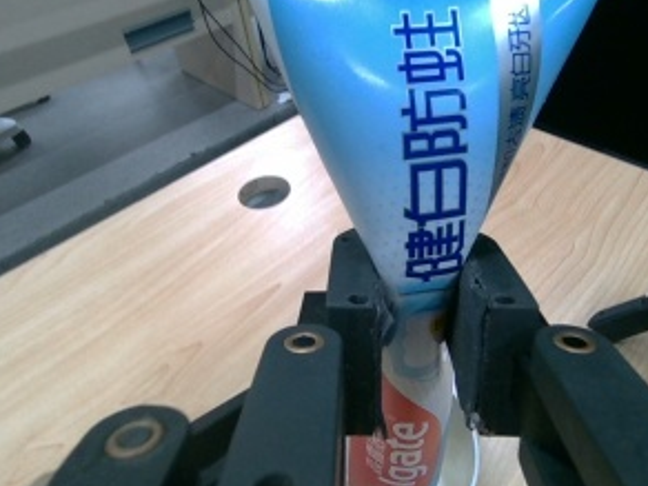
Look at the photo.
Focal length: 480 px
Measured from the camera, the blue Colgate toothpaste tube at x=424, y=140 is 7 cm away.
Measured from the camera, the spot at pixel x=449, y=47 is 7 cm away.
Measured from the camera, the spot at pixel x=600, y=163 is 43 cm away.
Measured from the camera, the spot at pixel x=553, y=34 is 7 cm away.
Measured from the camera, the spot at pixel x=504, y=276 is 8 cm away.
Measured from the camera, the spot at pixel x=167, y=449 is 6 cm away.
